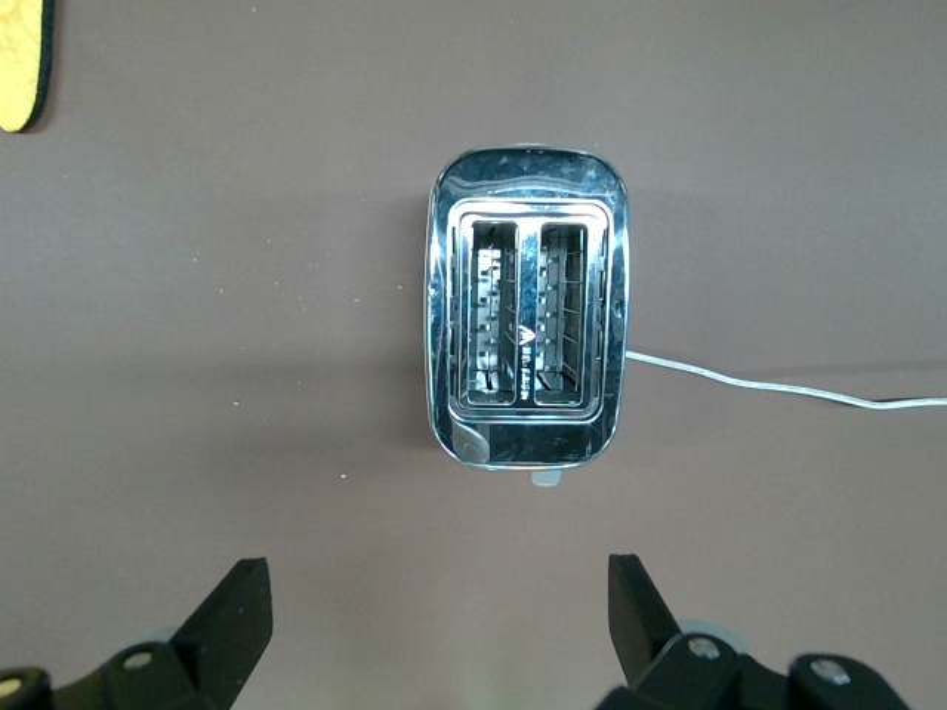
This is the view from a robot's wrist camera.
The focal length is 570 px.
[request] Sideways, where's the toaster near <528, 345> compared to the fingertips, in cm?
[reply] right: 5.3cm
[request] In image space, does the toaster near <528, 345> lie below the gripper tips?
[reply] no
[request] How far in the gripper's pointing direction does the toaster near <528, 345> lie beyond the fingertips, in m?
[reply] about 0.282m
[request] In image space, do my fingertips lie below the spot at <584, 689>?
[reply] no
